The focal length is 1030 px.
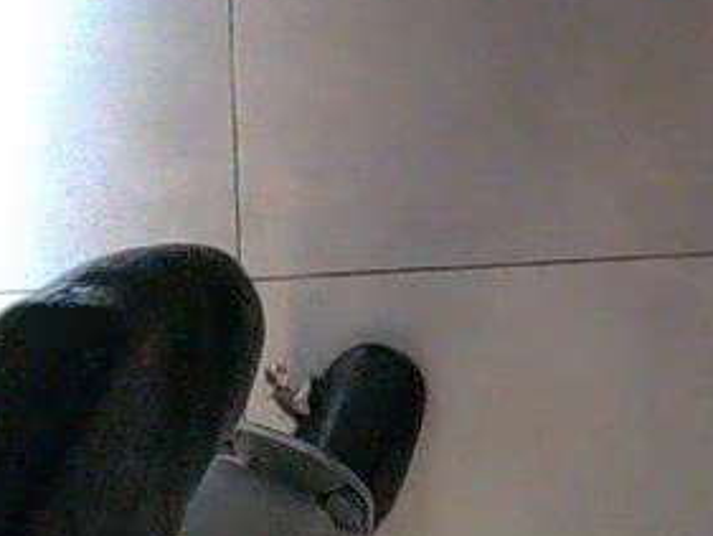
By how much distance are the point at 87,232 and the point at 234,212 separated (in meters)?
0.089

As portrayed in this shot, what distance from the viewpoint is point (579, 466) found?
0.626m

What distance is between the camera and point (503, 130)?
2.045 feet

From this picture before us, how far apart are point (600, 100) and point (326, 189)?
0.580 ft

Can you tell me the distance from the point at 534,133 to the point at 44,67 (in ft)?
0.986

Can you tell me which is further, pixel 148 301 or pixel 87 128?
pixel 87 128

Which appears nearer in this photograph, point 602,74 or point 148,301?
point 148,301

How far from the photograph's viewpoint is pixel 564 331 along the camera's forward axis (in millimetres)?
624

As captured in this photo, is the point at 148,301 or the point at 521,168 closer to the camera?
the point at 148,301

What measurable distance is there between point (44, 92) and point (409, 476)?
12.67 inches

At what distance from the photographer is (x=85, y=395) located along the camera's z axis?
0.240 ft

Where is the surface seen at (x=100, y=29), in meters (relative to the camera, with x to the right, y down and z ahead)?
(-0.154, -0.146, 0.650)

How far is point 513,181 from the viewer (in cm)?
62.4

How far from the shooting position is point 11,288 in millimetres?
659

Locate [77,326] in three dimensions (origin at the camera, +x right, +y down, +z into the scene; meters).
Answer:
(-0.020, 0.004, 0.079)

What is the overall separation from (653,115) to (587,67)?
0.166ft

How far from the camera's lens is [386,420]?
59.9 centimetres

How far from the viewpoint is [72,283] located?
8.8 cm

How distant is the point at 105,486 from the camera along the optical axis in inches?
2.94

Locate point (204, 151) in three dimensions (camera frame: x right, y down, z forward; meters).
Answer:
(-0.090, -0.072, 0.644)

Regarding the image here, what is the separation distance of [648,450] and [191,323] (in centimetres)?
57.4
